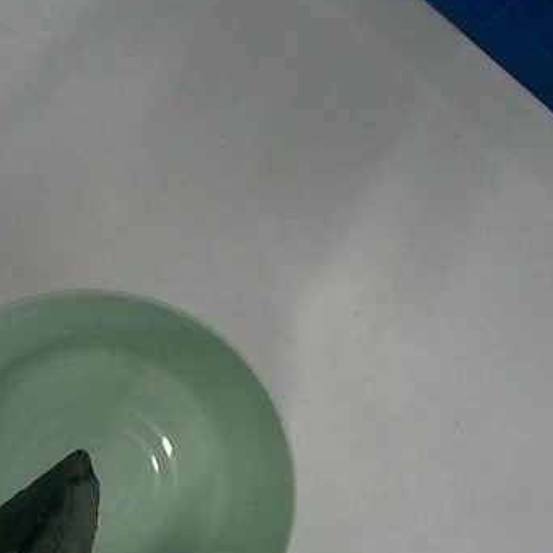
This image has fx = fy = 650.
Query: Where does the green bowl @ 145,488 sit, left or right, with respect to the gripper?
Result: Left, judging by the image.
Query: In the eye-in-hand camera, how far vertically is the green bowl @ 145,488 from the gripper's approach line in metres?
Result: Offset is 0.090 m down.
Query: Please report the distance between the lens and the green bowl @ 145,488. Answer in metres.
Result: Around 0.226 m.
